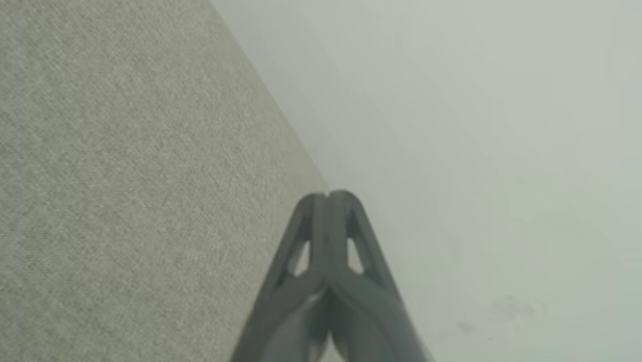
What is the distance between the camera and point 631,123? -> around 0.646 meters
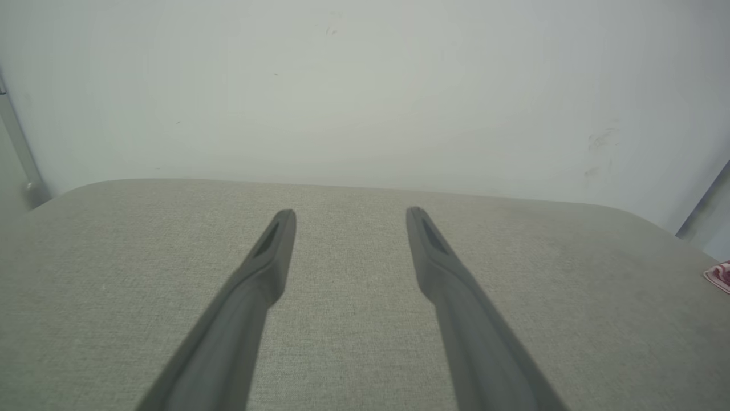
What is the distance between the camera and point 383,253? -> around 0.328 meters
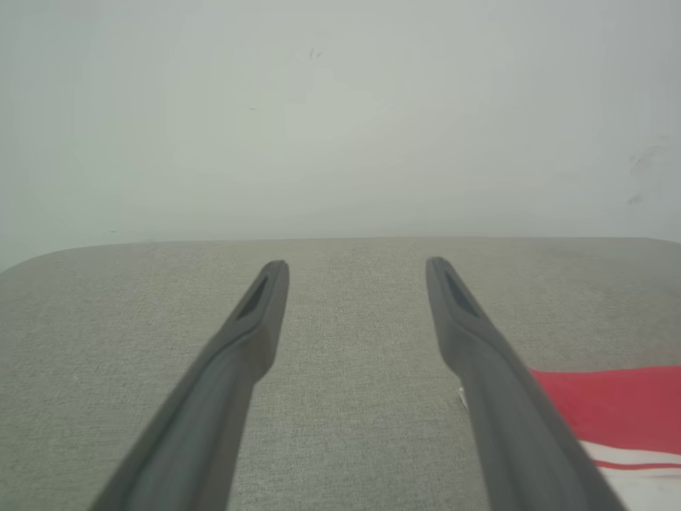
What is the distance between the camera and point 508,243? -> around 0.516 meters
